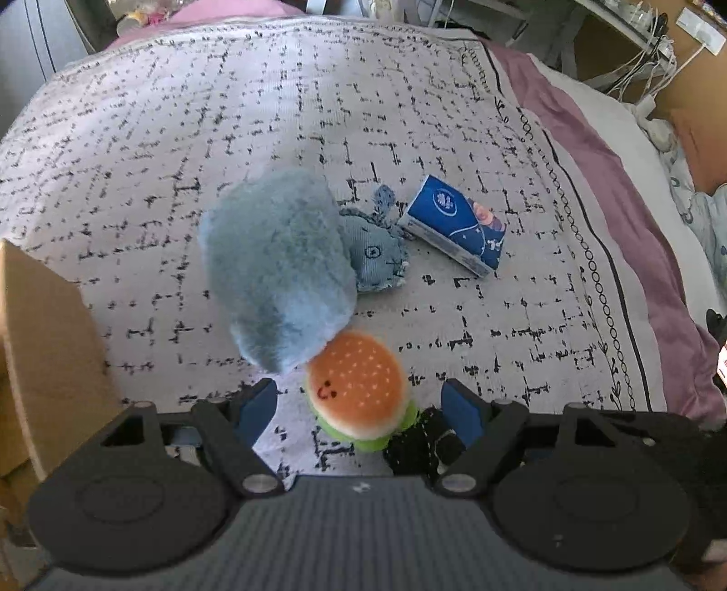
<question>Next, the distance between the burger plush at column 358, row 384 and the fluffy blue plush at column 277, row 268. I need it in mm.</question>
<answer>59 mm.</answer>
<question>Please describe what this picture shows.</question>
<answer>The picture shows a black gripper above a patterned cloth surface on which rest a fluffy blue plush, a small blue stitched toy, a rounded orange and green soft toy, a blue box and a crumpled black item.</answer>
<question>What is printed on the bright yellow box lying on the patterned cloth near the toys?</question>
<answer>The small box near the toys is blue and white rather than bright yellow.</answer>
<question>What distance separates the bed at column 454, row 318 from the camera, in mm?</question>
<answer>214 mm.</answer>
<question>At what distance from the camera does point column 557, row 373 appear, in mm?</question>
<answer>214 mm.</answer>
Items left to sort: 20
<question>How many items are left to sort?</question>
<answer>There are 20 items left to sort.</answer>
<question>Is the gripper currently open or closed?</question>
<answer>The gripper is open.</answer>
